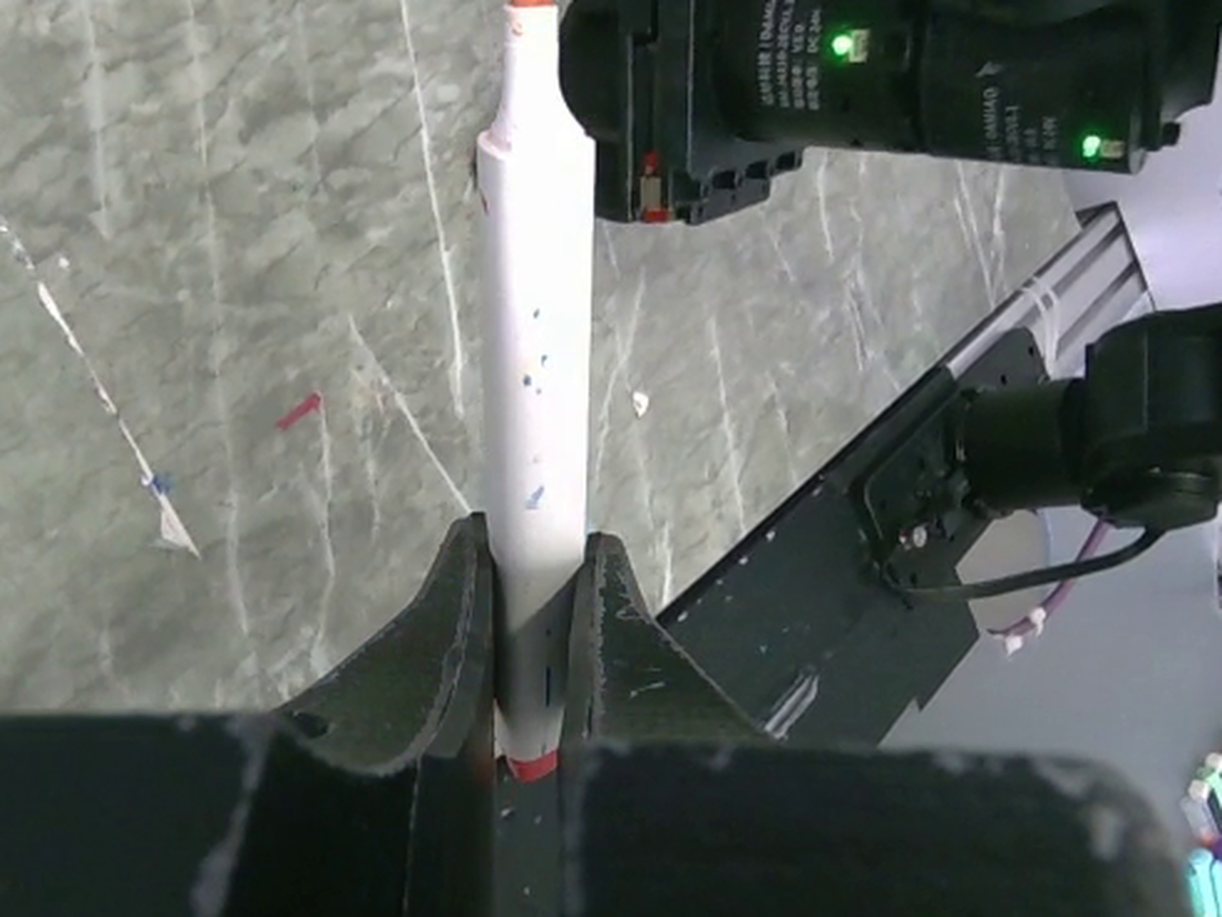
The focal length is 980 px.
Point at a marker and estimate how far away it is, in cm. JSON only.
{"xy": [532, 155], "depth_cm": 9.7}
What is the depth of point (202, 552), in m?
0.27
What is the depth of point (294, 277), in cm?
29.8
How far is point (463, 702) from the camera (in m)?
0.08
